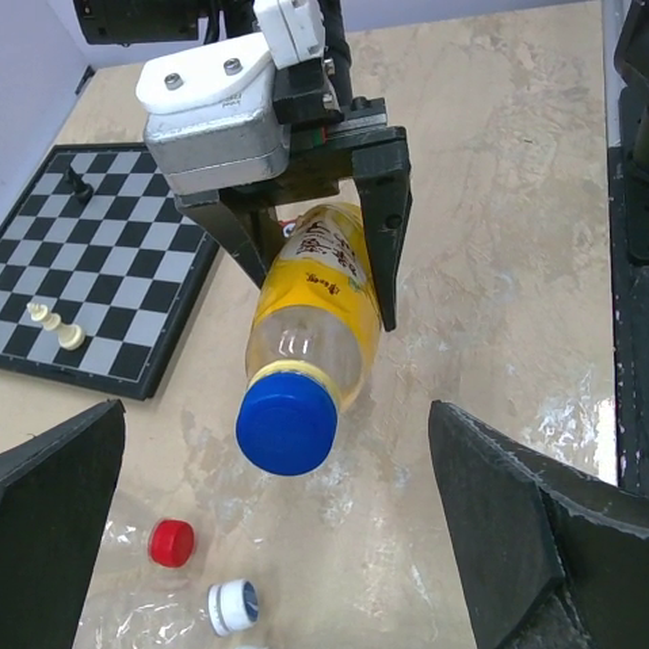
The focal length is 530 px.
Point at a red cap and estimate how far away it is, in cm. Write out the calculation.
Position in the image: (174, 538)
Edges: (151, 540), (194, 547)
Apparent size = sqrt((194 - 151)**2 + (547 - 540)**2) = 44 px
Actual size ~ 3.2 cm
Distance from the camera = focal length * actual size / apparent size = 530 * 3.2 / 44 = 38.5 cm
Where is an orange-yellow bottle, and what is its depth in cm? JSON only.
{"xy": [315, 335], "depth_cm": 19.0}
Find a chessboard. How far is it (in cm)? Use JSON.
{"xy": [115, 263], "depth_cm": 55.6}
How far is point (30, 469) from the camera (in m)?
0.097
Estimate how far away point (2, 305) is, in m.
0.577
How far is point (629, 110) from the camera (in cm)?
47.7
